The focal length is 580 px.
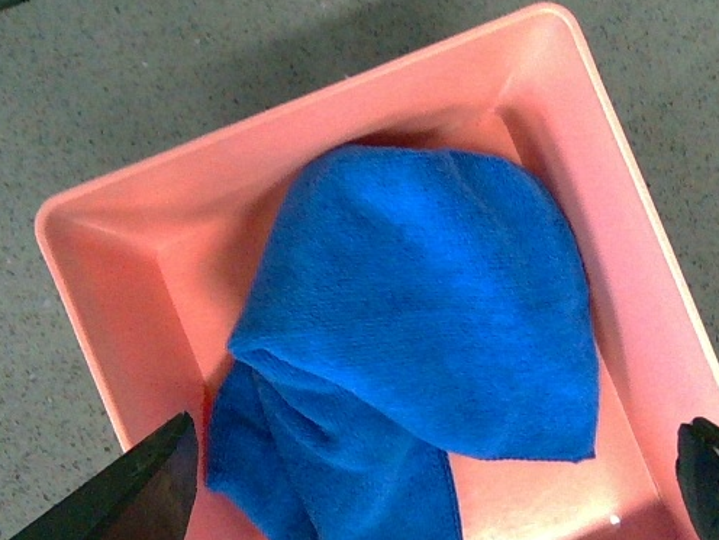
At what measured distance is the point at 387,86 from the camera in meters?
0.26

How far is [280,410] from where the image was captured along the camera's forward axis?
28.8 cm

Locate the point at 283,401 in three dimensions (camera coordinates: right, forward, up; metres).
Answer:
(-0.038, 0.287, -0.066)

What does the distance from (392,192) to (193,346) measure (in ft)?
0.50

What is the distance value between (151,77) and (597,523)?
0.37 m

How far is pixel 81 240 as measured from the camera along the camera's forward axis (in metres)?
0.29

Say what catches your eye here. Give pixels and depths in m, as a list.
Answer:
- towel (416, 362): 0.274 m

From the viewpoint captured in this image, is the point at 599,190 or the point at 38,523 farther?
the point at 599,190

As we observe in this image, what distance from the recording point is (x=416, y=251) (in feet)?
0.90

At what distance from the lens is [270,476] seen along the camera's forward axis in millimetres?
316

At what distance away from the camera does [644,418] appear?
0.30 m

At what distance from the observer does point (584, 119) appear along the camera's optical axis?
0.26 metres

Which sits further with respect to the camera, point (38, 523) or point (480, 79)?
point (480, 79)

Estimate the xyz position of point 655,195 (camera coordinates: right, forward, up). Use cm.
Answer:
(17.5, 33.5, 4.4)

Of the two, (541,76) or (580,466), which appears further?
(580,466)

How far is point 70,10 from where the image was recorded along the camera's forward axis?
360mm

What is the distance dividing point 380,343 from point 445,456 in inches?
3.63

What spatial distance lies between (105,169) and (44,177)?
0.123 ft
